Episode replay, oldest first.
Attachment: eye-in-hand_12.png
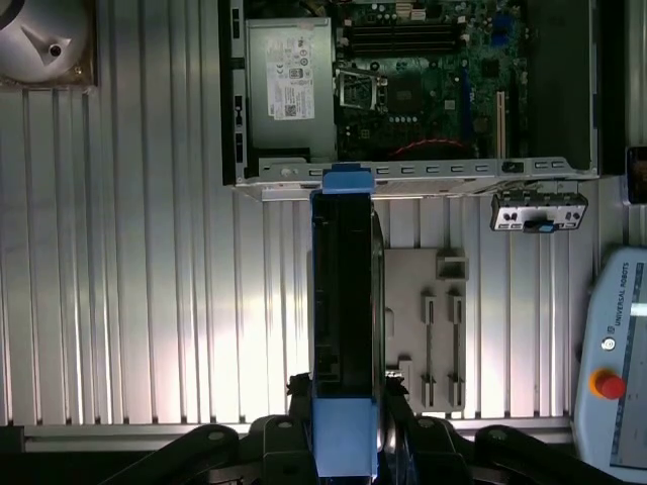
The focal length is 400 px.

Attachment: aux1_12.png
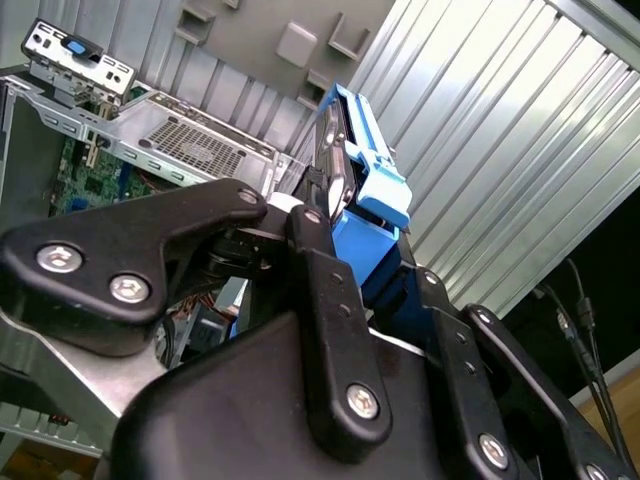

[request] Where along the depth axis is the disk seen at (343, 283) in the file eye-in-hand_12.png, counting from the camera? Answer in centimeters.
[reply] about 13.0 centimeters
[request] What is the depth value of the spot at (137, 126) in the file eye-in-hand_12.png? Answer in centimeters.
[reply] about 52.4 centimeters
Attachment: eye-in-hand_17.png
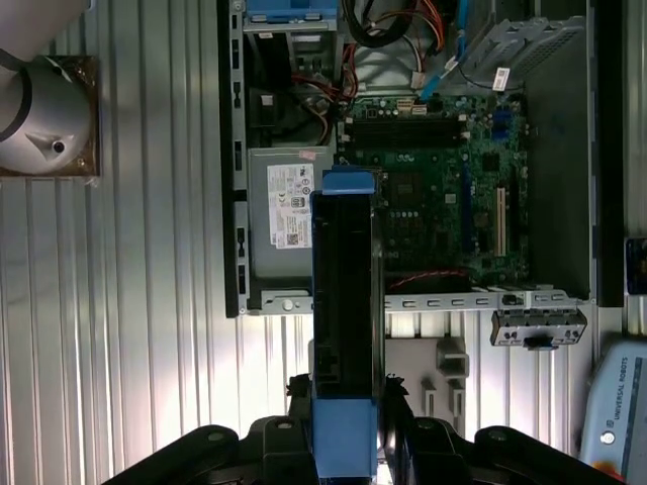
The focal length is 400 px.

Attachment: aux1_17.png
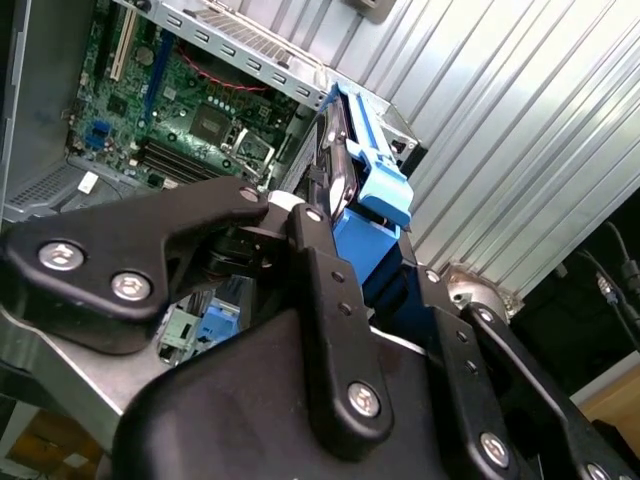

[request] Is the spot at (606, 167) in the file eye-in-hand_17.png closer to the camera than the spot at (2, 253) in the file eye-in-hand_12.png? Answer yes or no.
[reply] yes
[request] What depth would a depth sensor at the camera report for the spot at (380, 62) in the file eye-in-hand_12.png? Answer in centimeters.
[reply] about 50.3 centimeters
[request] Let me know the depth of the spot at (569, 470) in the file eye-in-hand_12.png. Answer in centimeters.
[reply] about 9.1 centimeters
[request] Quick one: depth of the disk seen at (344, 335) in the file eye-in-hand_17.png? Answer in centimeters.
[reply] about 13.3 centimeters
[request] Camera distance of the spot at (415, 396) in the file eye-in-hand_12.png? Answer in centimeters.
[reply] about 52.4 centimeters
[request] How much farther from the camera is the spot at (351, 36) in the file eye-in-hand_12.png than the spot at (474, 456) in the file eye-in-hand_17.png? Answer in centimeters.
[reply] 39.4 centimeters
